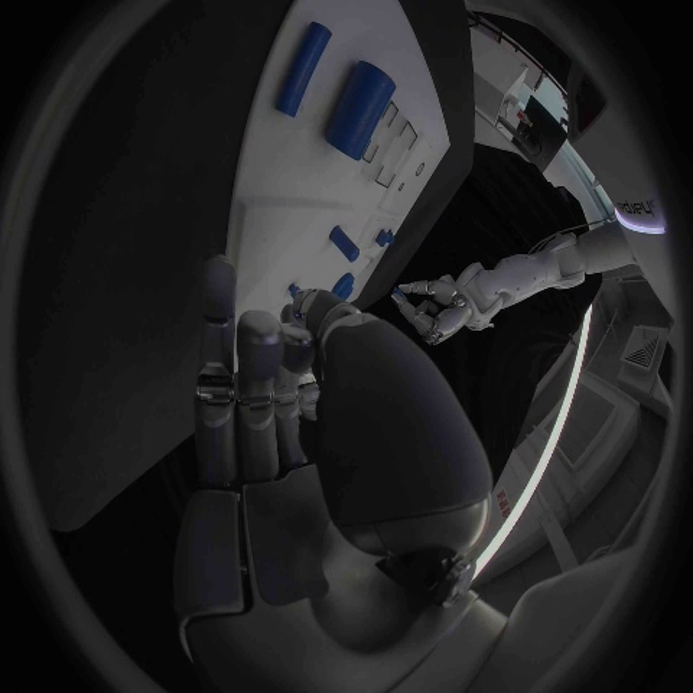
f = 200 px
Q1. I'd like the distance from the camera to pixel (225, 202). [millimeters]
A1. 106 mm or so.

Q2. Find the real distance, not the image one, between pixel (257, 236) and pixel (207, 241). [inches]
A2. 1.5 in

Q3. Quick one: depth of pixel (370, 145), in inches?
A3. That's 5.8 in.

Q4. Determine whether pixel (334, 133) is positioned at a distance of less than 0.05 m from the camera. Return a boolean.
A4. false

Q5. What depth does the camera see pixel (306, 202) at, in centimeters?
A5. The depth is 15.6 cm.

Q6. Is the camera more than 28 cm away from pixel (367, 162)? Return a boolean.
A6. false

